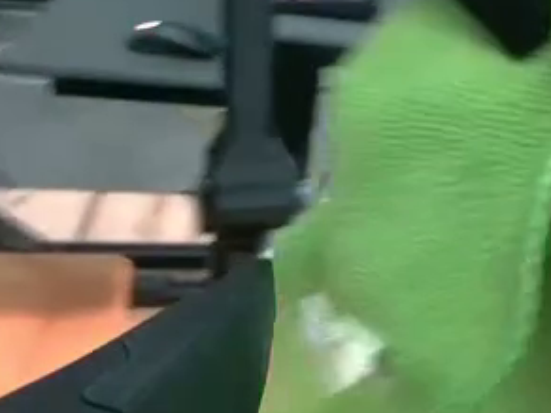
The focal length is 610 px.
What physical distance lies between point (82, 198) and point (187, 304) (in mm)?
703

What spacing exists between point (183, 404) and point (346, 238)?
0.189ft

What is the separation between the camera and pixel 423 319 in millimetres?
115

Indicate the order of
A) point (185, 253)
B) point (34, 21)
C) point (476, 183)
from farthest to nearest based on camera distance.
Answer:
point (34, 21), point (185, 253), point (476, 183)

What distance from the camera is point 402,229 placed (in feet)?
0.382

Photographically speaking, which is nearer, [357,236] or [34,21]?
[357,236]

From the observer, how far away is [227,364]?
0.285 ft

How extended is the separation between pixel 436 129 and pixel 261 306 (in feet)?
0.147

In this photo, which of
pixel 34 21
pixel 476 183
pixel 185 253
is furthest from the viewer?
pixel 34 21

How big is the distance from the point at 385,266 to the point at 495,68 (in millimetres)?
43

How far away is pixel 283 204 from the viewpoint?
1.733ft

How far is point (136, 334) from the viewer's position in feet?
0.265

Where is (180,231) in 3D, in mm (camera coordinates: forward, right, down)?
(719, -102, 27)

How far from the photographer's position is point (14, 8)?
3.414 m

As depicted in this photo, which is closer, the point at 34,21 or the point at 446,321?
the point at 446,321

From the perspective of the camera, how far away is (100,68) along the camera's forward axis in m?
0.925

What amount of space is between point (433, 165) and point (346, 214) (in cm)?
2.2

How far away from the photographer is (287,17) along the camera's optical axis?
0.911 metres

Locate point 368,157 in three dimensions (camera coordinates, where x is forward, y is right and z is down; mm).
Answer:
(119, 19, -10)

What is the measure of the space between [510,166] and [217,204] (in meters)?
0.427

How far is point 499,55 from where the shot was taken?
4.25 inches

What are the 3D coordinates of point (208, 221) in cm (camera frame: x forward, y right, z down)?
(54.7, -5.4, 1.2)
